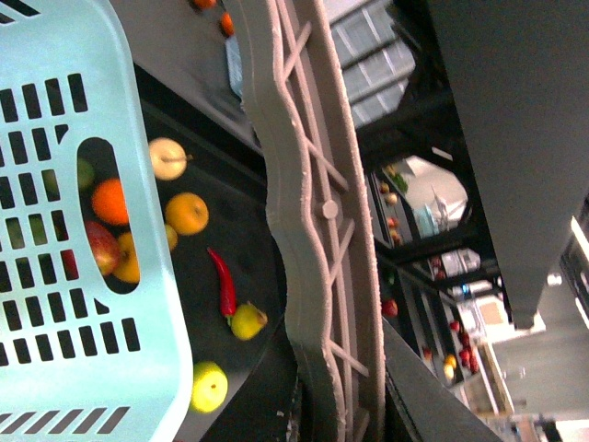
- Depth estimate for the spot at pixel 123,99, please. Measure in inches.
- About 9.6 in.
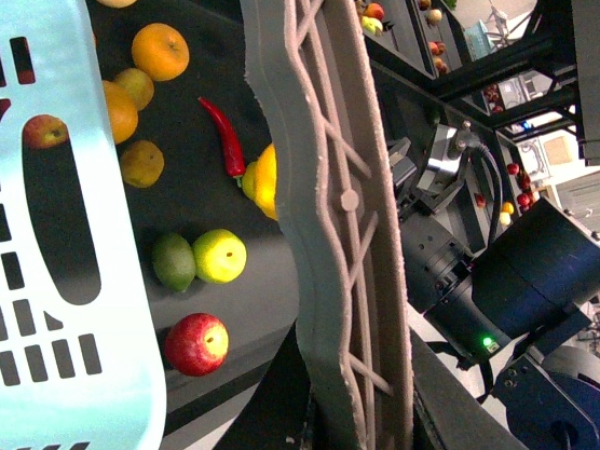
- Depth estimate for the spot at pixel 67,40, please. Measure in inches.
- About 9.1 in.
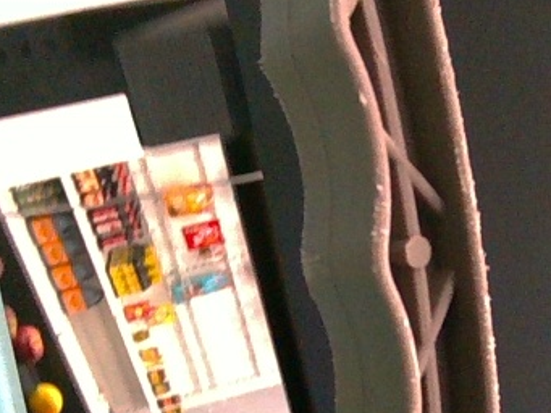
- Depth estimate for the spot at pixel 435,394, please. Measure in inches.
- About 2.5 in.
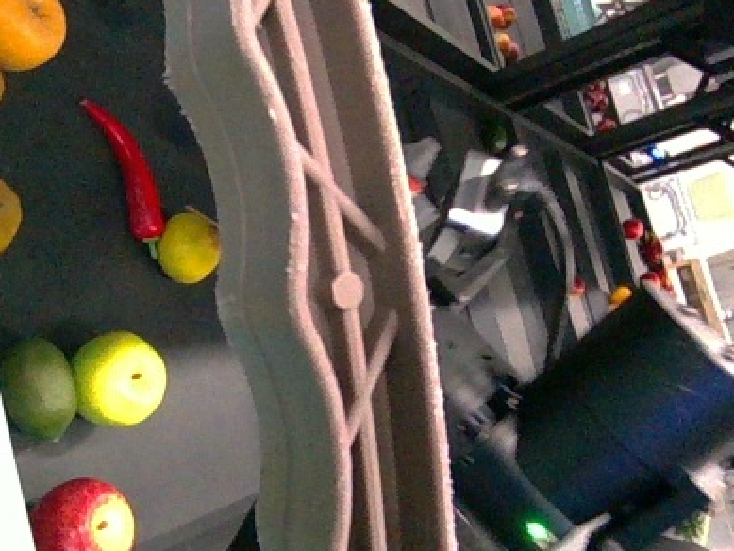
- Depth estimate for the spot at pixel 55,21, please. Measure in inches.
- About 24.0 in.
